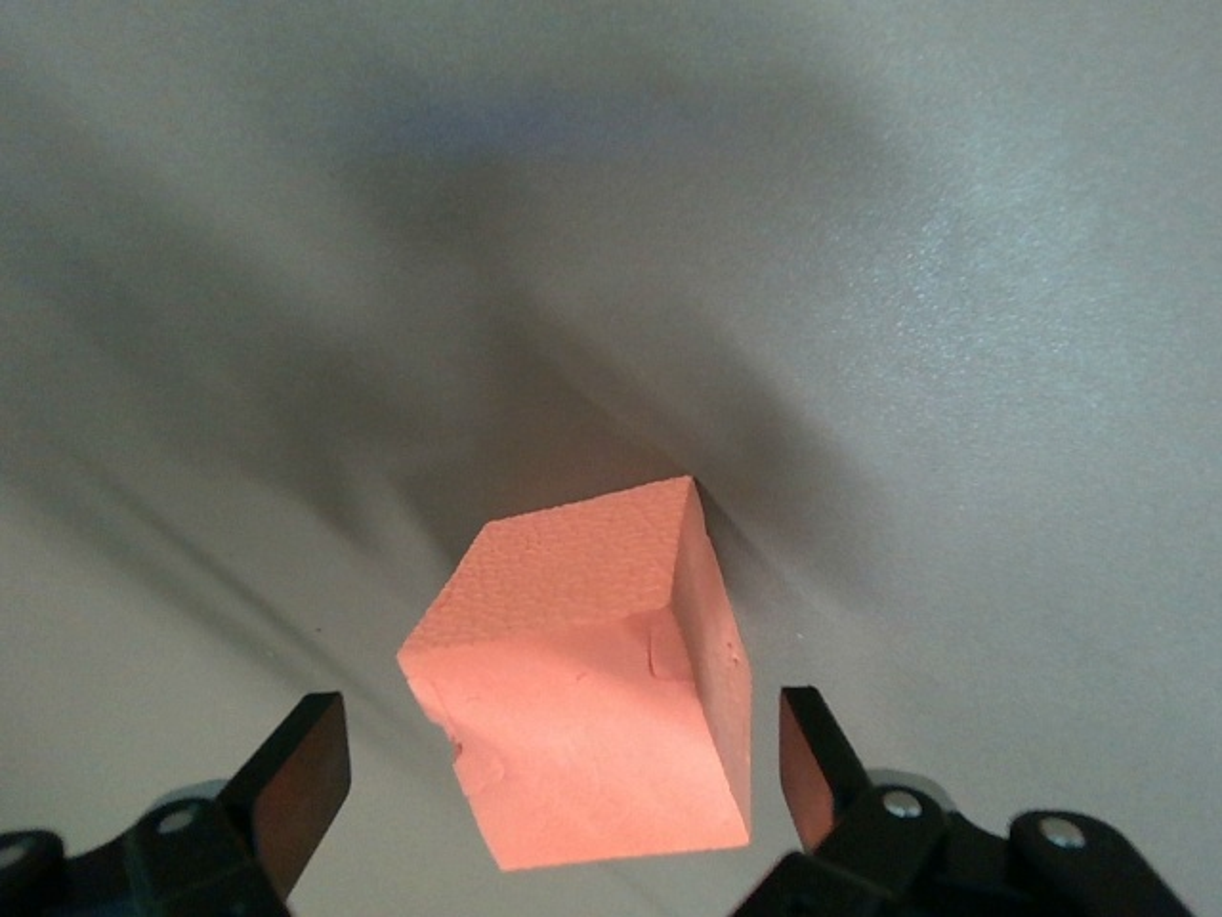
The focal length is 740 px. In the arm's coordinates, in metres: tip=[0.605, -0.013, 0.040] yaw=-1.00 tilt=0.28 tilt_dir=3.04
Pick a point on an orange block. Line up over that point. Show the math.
Orange block: pixel (583, 677)
Going straight down, the gripper lands at: (567, 730)
Gap right in the picture ≈ 0.007 m
Gap up in the picture ≈ 0.023 m
Picture right, in the arm's axes = (cos(yaw), sin(yaw)) = (cos(-1.00), sin(-1.00)) = (0.540, -0.841)
Picture up, in the arm's axes = (-sin(yaw), cos(yaw)) = (0.841, 0.540)
Move = gap right × picture right + gap up × picture up = 0.007 × (0.540, -0.841) + 0.023 × (0.841, 0.540) = (0.023, 0.007) m
New position = tip + move = (0.605, -0.013) + (0.023, 0.007) = (0.628, -0.006) m
Distance to move = √(0.023² + 0.007²) = 0.024 m
Lined up before the move (within 0.02 m)? 0.024 ≥ 0.02, so no
